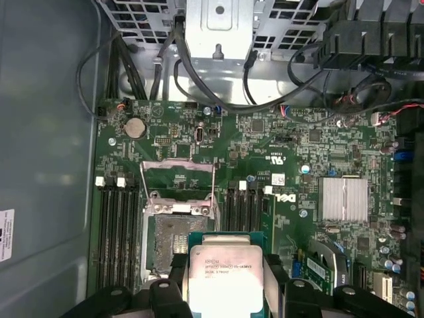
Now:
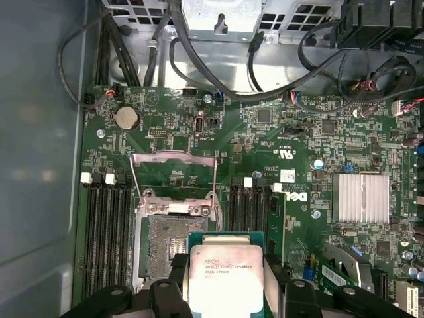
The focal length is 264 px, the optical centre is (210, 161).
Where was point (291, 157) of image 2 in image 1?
[281, 162]
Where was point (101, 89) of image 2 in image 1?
[112, 102]
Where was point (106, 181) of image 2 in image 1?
[118, 184]
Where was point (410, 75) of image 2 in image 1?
[386, 91]
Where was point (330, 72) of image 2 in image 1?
[316, 87]
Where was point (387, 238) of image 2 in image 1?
[367, 234]
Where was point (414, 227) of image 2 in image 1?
[390, 225]
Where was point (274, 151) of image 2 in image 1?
[266, 157]
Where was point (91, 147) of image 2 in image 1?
[103, 154]
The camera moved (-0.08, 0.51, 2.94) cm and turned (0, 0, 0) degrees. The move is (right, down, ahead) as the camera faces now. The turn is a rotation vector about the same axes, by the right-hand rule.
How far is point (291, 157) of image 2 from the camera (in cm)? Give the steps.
Same point in image 1: (281, 162)
Lens distortion: small
Corrected for the turn = (281, 162) rotated by (0, 0, 0) degrees = (281, 162)
Disparity in x = 281 - 291 = -10 px
Pixels from centre = 281 - 210 = 71 px
Depth = (focal length * move right - pixels from centre * move ahead) / disparity = (264 * (-0.08) - 71 * 2.94) / (-10) = (-21.12 - 208.74) / (-10) = -229.86 / (-10) = 23.0 cm
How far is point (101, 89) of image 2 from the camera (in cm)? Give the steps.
Same point in image 1: (112, 102)
Lens distortion: small
Corrected for the turn = (112, 102) rotated by (0, 0, 0) degrees = (112, 102)
Disparity in y = 102 - 89 = 13 px
Pixels from centre = 102 - 161 = -59 px
Depth = (focal length * move down - pixels from centre * move ahead) / disparity = (264 * 0.51 - (-59) * 2.94) / 13 = (134.64 - (-173.46)) / 13 = 308.1 / 13 = 23.7 cm
